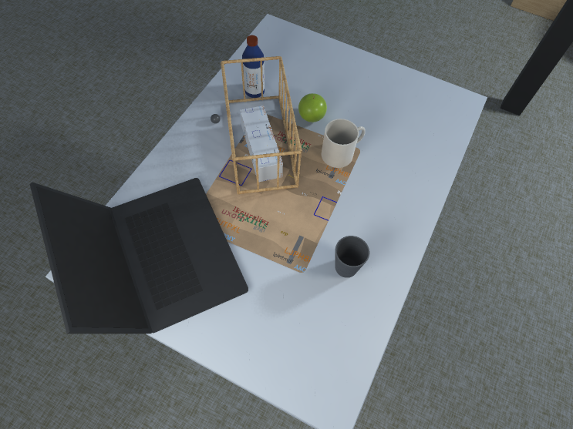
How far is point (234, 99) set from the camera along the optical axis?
134.3 cm

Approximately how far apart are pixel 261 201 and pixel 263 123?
0.720 feet

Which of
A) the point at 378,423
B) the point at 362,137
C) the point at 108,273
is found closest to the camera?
the point at 108,273

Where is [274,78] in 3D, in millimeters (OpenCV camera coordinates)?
(-38, -426, 1402)

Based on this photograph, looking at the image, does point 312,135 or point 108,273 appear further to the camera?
point 312,135

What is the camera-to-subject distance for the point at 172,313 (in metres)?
1.019

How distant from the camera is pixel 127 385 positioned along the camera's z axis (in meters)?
1.551

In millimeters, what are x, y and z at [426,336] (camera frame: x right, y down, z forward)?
(528, 461, 1659)

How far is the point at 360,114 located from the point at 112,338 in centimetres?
117.8

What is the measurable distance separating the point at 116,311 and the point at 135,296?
8.5 centimetres

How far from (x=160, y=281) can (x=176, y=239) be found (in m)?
0.115

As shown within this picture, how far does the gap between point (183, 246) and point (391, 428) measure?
0.981m

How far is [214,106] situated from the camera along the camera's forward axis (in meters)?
1.340

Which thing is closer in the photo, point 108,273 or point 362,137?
point 108,273

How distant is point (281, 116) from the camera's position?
132.8 centimetres

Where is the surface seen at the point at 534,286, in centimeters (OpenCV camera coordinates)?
(99.8, 29.1, 176.8)

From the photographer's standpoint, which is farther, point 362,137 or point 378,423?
point 378,423

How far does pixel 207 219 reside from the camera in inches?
44.90

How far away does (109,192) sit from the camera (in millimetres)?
1927

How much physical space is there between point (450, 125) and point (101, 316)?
1.075m

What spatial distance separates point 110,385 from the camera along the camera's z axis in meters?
1.550

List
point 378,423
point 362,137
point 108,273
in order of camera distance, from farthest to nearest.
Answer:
point 378,423 > point 362,137 > point 108,273

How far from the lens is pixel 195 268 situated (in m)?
1.074
